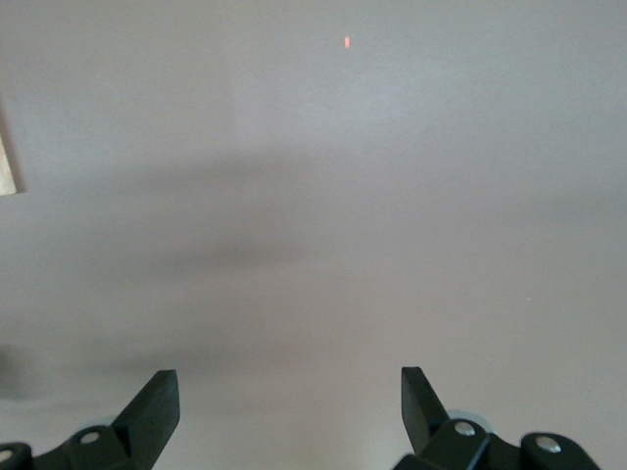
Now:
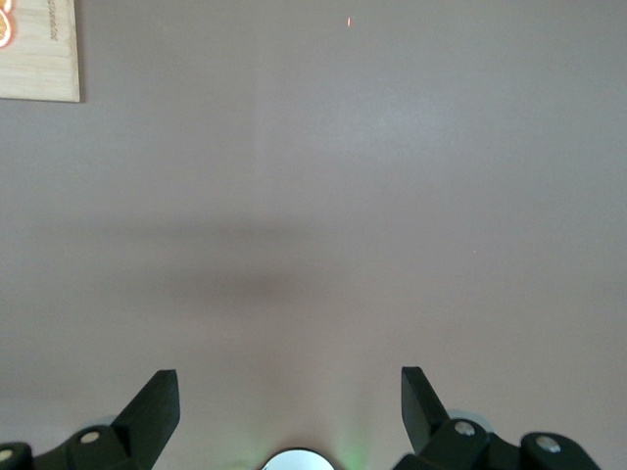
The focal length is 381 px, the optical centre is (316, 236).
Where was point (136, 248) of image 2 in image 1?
[123, 353]
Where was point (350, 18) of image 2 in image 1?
[346, 40]
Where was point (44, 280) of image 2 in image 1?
[19, 403]
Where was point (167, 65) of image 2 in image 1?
[117, 132]
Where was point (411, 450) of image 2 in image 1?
on the gripper
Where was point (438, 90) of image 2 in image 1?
[468, 118]
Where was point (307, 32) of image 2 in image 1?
[292, 67]
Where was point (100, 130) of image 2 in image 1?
[49, 224]
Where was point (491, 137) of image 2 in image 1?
[538, 167]
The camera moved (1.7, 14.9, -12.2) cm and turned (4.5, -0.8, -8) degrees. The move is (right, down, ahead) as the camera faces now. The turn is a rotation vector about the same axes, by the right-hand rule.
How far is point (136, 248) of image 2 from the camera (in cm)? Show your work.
Same point in image 1: (123, 353)
Lens distortion: small
Without the rotation = (123, 353) rotated by (-4.5, 0.8, 8) degrees = (108, 357)
Parallax in y = 357 - 248 = 109 px
Pixels from centre = 357 - 236 = 121 px
Depth = (focal length * move down - pixels from centre * move ahead) / parallax = (381 * 14.9 - 121 * (-12.2)) / 109 = (5676.9 - (-1476.2)) / 109 = 7153.1 / 109 = 65.6 cm
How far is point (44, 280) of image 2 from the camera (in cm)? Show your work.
Same point in image 1: (19, 403)
Lens distortion: small
Without the rotation = (19, 403) rotated by (-4.5, 0.8, 8) degrees = (-5, 393)
Parallax in y = 393 - 280 = 113 px
Pixels from centre = 393 - 236 = 157 px
Depth = (focal length * move down - pixels from centre * move ahead) / parallax = (381 * 14.9 - 157 * (-12.2)) / 113 = (5676.9 - (-1915.4)) / 113 = 7592.3 / 113 = 67.2 cm
